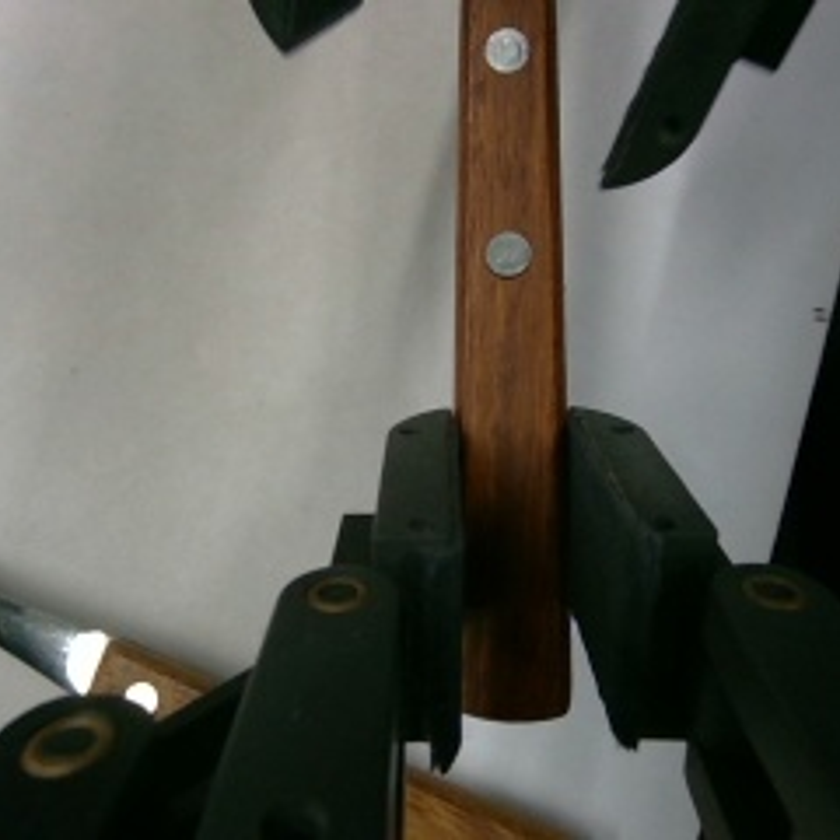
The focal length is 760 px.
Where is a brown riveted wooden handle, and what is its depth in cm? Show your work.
Position in the image: (512, 362)
Opposite edges: (456, 361), (561, 359)
Apparent size = √((561 − 456)² + (361 − 359)²) = 105 px
True size ≈ 1.2 cm
Distance from the camera = focal length × true size / apparent size = 760 × 1.2 / 105 = 8.7 cm
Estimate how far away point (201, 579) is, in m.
0.15
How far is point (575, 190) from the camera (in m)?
0.15
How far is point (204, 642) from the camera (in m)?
0.15
